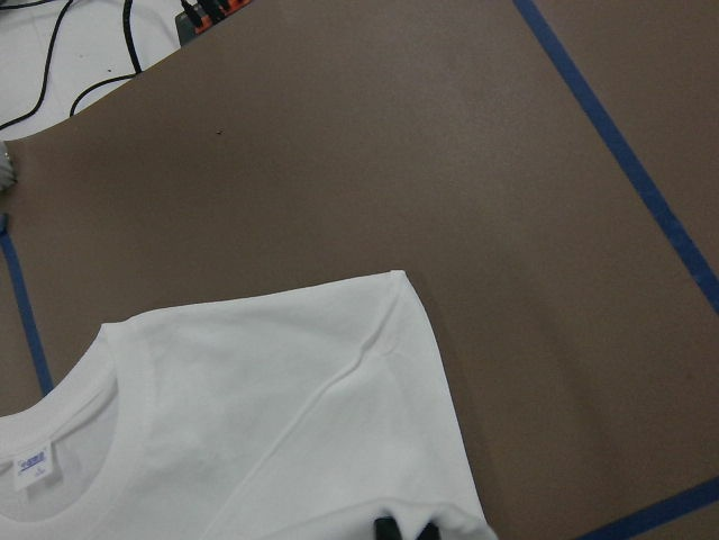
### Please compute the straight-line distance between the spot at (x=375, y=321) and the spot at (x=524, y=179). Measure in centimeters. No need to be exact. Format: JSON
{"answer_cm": 12}

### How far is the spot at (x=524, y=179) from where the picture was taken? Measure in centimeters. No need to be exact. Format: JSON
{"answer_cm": 31}

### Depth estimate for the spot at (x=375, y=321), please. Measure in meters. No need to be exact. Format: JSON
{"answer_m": 0.31}

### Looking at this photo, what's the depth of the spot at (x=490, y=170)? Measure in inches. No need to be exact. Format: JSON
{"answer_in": 12}

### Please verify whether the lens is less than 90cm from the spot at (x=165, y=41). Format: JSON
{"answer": true}

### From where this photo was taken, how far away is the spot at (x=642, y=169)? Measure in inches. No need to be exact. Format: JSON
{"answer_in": 12}

